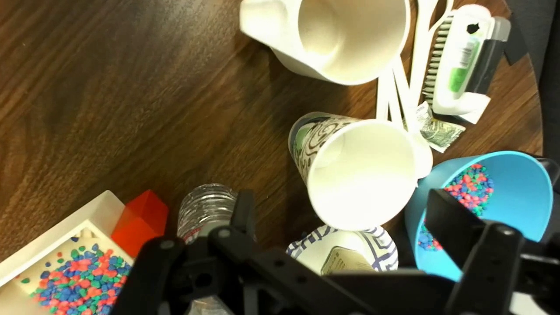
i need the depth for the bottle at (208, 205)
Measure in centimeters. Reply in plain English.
The camera sees the bottle at (208, 205) at a depth of 27.7 centimeters.
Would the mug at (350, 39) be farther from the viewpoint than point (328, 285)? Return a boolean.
True
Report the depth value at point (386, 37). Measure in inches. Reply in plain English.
In camera coordinates, point (386, 37) has a depth of 9.5 inches.
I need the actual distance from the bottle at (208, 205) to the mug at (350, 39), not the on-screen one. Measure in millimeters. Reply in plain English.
distance from the bottle at (208, 205) to the mug at (350, 39) is roughly 199 millimeters
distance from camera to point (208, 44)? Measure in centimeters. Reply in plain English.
Looking through the camera, point (208, 44) is about 28.9 centimeters away.
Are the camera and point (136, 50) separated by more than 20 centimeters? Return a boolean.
True
